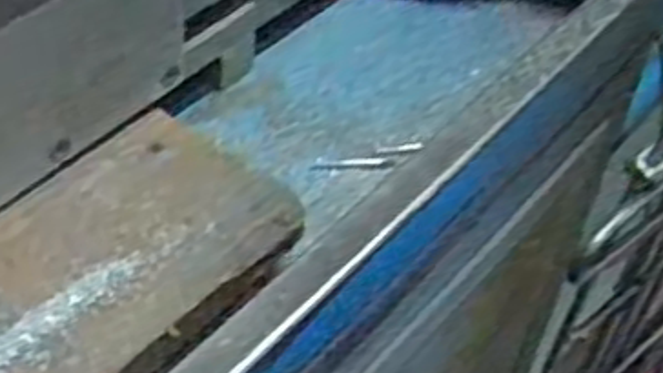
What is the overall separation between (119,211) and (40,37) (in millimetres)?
96

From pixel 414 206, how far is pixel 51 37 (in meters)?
0.20

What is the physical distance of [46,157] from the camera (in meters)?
0.53

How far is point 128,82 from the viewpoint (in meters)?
0.56

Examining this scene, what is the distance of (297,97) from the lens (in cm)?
67.8

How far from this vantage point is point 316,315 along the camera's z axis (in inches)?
20.17

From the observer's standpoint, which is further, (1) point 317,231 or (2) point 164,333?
(1) point 317,231

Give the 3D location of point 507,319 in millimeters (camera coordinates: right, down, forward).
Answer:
(131, 100, 852)

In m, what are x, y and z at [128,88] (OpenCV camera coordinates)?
(-0.102, -0.050, 0.557)

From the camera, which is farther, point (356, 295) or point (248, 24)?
point (248, 24)

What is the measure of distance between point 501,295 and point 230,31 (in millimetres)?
297

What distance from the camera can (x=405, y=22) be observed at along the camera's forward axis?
75.6 cm

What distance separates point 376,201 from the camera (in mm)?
553

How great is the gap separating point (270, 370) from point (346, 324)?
6.6cm

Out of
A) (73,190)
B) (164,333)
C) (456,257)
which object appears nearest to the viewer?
(164,333)

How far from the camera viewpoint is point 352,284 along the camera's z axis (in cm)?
53.4

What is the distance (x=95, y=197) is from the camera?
0.54 meters

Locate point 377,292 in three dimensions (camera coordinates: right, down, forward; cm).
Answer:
(2.3, 5.4, 57.3)

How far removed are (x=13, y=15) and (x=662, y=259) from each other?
0.34m

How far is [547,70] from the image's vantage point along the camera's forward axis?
649 mm

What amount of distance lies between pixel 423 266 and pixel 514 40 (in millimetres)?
183

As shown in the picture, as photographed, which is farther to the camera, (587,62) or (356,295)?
(587,62)

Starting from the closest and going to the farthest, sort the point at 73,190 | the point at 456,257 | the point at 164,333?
1. the point at 164,333
2. the point at 73,190
3. the point at 456,257
